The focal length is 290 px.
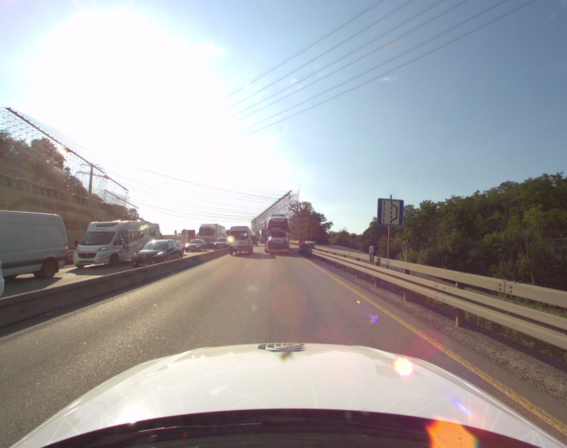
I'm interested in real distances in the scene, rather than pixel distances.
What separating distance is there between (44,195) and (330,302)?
8525cm

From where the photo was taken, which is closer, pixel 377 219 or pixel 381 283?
pixel 377 219

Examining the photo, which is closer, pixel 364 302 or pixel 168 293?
pixel 364 302

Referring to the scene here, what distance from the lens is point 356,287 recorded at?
337 inches

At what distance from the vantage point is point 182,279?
36.0 ft

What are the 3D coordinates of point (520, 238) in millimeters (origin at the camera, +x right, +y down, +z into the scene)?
(47330, 2908, 58534)

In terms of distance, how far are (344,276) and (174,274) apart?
24.4 ft

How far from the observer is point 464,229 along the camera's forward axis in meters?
74.4

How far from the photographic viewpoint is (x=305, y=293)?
7835mm

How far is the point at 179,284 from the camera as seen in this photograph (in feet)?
32.3

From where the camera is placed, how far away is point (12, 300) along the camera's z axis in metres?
5.17

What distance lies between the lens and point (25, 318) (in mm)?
5378

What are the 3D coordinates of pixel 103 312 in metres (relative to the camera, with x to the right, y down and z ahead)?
(-3.85, 1.86, 5.98)

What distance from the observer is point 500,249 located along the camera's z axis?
2295 inches

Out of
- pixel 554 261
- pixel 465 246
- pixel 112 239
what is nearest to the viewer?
pixel 112 239

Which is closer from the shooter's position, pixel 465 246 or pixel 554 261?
pixel 554 261

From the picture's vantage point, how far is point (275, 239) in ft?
83.3

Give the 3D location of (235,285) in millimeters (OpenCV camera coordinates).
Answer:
(-1575, 1976, 9194)

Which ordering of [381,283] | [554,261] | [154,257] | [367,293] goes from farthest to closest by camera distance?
[554,261] → [154,257] → [381,283] → [367,293]

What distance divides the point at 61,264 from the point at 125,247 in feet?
16.3

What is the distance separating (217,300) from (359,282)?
199 inches

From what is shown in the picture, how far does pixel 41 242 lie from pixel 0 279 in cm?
628

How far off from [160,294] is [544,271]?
63.8 meters
